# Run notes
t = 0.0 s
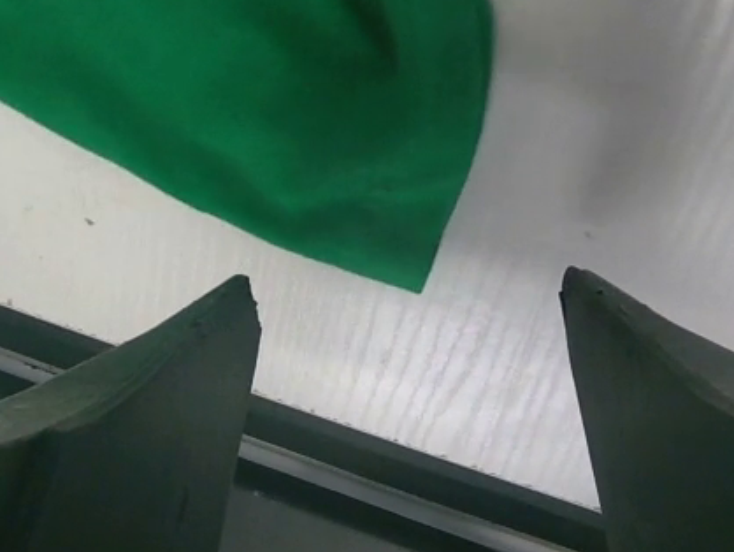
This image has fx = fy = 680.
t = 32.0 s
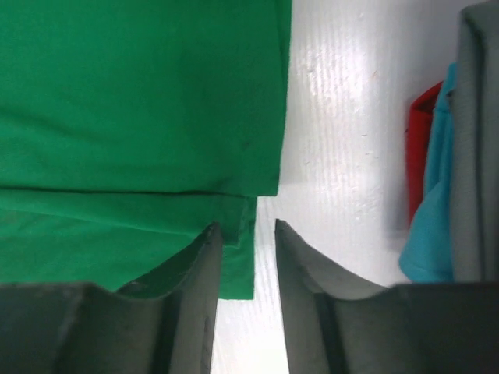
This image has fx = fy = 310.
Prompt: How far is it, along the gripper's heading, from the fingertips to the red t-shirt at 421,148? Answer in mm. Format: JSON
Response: {"answer_mm": 30}

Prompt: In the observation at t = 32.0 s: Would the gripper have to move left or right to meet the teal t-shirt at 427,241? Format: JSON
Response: {"answer": "right"}

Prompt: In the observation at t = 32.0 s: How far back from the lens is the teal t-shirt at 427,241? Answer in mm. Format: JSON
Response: {"answer_mm": 147}

